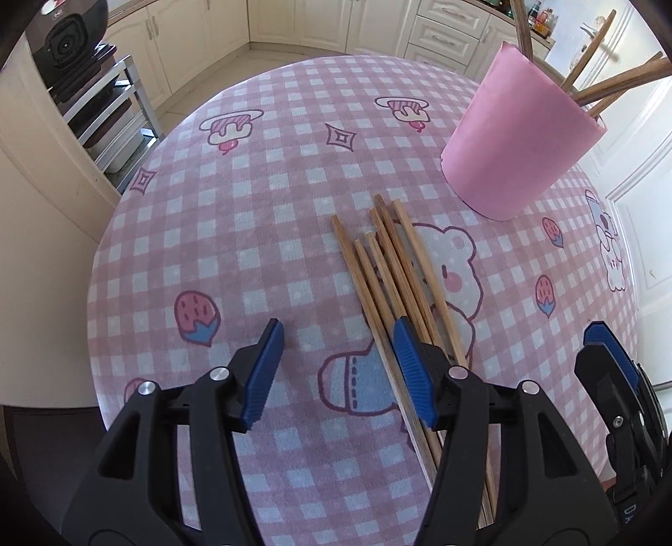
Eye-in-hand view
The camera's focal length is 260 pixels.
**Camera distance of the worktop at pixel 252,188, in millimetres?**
about 151 millimeters

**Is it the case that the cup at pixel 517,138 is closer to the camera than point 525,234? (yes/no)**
yes

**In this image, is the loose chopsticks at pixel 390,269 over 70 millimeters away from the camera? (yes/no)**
yes

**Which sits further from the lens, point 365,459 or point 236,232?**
point 236,232

